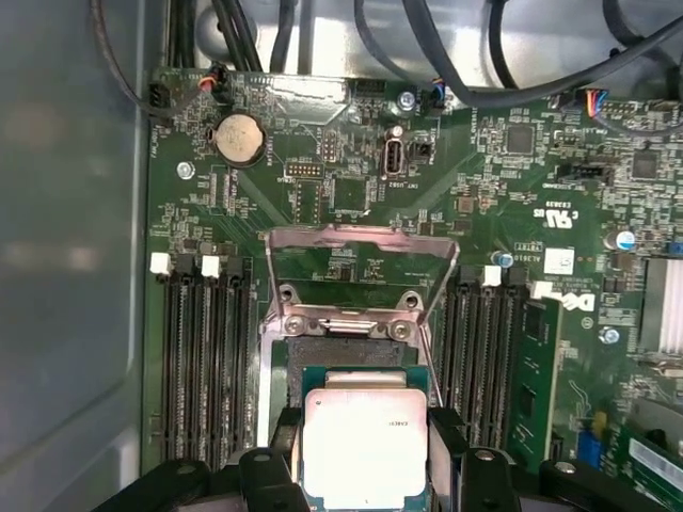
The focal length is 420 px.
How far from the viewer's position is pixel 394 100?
18.6 cm

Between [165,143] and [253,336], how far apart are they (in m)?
0.094

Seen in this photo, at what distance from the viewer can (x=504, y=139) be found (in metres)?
0.189

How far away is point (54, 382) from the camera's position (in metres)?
0.133

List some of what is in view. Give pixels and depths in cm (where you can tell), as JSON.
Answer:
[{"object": "open socket", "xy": [352, 357]}, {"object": "cpu", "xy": [366, 431], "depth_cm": 14.8}]

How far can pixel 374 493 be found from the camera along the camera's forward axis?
14.9 centimetres

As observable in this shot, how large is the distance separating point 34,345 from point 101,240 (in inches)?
1.85

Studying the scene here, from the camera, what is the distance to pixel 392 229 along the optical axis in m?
0.189

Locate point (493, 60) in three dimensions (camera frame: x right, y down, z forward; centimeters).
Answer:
(7.1, -9.3, 19.3)

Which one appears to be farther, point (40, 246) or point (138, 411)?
point (138, 411)

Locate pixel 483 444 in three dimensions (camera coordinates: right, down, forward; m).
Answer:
(0.067, 0.085, 0.195)

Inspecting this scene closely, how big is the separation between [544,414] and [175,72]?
8.26 inches

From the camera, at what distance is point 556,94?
0.187 meters

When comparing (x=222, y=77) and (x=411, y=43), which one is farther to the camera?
(x=411, y=43)

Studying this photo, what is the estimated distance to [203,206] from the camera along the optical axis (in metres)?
0.187

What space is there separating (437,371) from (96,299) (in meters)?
0.144

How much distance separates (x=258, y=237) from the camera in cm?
18.9

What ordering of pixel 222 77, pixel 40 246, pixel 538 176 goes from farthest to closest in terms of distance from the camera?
pixel 538 176 → pixel 222 77 → pixel 40 246
